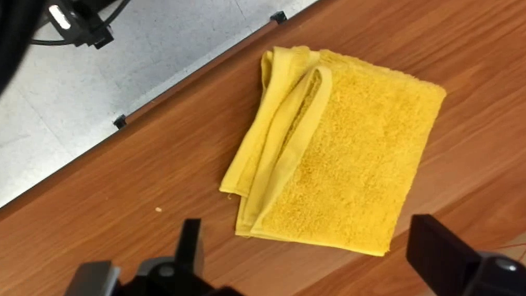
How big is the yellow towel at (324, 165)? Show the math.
Physical size ≈ 18.4 cm
Edge pixels: (299, 242), (359, 60)
Apparent size = √((359 − 299)² + (242 − 60)²) = 192 px
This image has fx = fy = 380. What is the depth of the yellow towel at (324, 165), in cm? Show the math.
Distance = focal length × physical size ÷ apparent size = 380 × 18.4 ÷ 192 = 36.4 cm
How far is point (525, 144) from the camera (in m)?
0.42
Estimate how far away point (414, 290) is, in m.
0.48
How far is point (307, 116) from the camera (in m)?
0.34
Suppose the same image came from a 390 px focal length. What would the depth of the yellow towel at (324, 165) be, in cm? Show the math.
Distance = focal length × physical size ÷ apparent size = 390 × 18.4 ÷ 192 = 37.4 cm
